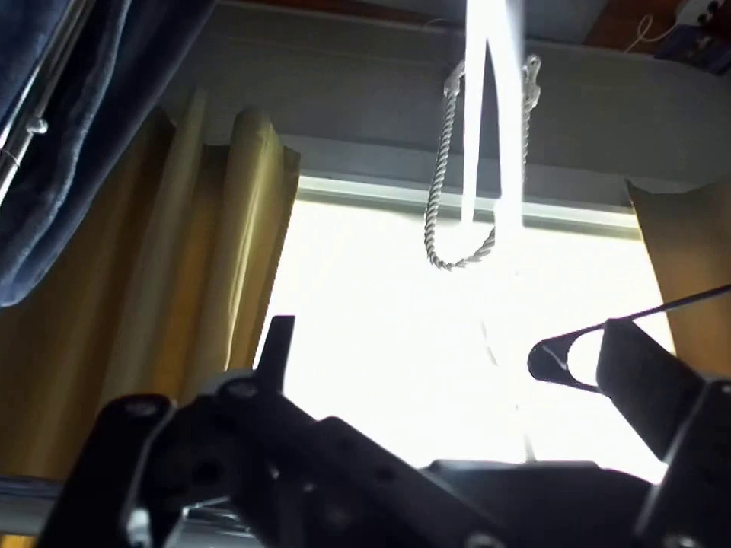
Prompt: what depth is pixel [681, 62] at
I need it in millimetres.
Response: 1913mm

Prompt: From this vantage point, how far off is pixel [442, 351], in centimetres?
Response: 126cm

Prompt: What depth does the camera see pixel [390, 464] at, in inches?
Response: 3in

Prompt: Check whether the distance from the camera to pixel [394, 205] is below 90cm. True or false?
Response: false

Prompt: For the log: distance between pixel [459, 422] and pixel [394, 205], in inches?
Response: 22in

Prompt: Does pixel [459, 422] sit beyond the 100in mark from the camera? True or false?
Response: false

